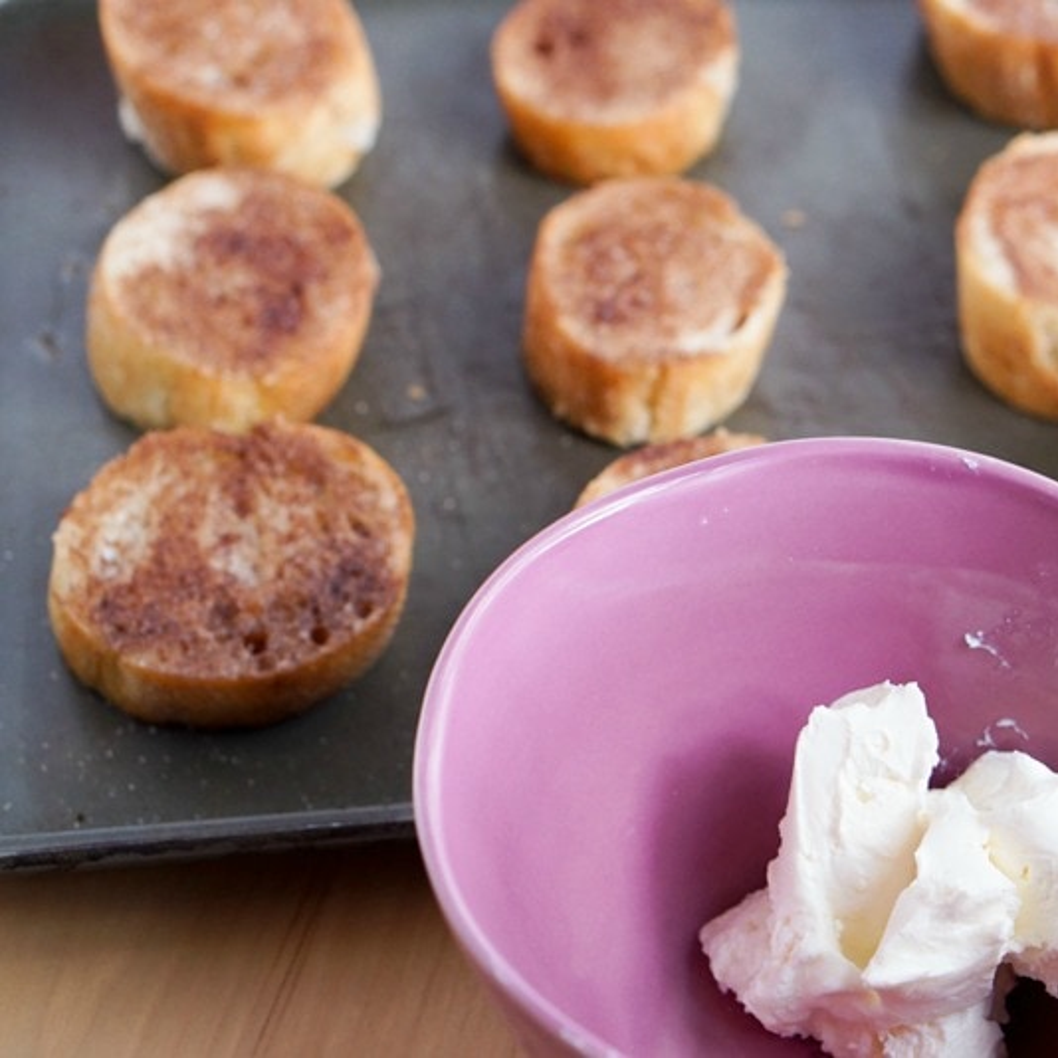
the round bread slice at (232, 573) width across: 6.4cm
